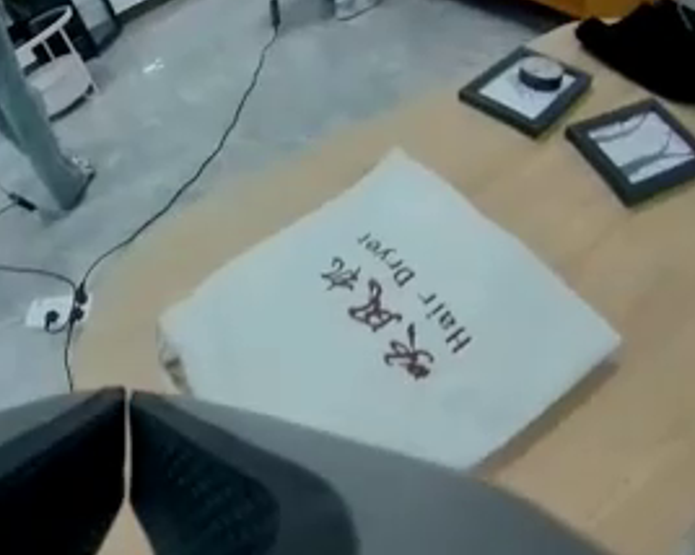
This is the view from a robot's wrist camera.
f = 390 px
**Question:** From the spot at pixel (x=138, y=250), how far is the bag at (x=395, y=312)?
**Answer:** around 272 mm

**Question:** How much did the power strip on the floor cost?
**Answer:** Can't tell from the photo.

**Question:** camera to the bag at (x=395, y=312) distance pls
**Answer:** around 321 mm

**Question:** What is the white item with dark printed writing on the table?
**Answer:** A cloth hair dryer bag.

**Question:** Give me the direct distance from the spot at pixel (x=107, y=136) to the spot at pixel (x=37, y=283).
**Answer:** around 715 mm

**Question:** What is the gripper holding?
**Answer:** Nothing.

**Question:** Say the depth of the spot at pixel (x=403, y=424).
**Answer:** around 277 mm

